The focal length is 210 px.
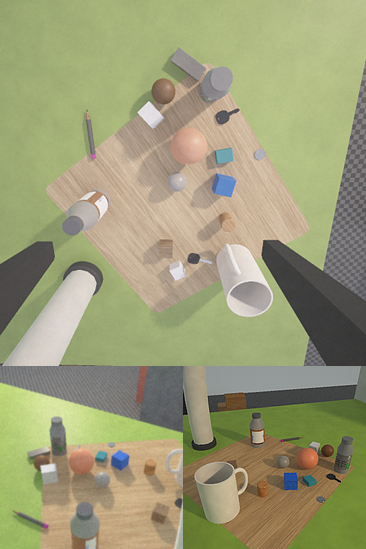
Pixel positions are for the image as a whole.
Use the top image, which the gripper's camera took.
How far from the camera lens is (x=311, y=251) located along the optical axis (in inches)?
19.52

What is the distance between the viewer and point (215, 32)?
1.218ft

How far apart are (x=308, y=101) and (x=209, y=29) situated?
0.221 meters

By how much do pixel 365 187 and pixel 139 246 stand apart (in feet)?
4.927

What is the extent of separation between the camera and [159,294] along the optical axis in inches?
20.49

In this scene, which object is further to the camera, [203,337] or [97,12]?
[203,337]

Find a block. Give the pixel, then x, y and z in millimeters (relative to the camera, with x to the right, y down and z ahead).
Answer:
[151,114], at (-58, -119, 367)

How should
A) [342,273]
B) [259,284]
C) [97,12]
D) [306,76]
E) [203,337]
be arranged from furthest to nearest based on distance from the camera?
1. [342,273]
2. [203,337]
3. [259,284]
4. [306,76]
5. [97,12]

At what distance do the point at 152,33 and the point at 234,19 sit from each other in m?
0.143

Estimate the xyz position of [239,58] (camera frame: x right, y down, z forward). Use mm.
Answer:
(98, -220, 384)

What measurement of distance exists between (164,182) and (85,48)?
0.286 meters

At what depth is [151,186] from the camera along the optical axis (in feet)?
1.456

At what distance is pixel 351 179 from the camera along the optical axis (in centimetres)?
135.1

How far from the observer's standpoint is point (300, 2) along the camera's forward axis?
0.364 metres

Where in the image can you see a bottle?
[216, 83]

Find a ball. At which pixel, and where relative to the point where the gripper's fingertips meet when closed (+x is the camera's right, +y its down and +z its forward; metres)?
(163,91), offset (-0.022, -0.187, 0.248)

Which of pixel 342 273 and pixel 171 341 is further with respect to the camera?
pixel 342 273

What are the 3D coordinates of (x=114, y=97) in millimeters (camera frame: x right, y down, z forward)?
(-132, -161, 394)

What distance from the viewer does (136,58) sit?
1.240ft

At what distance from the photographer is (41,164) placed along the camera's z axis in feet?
1.394
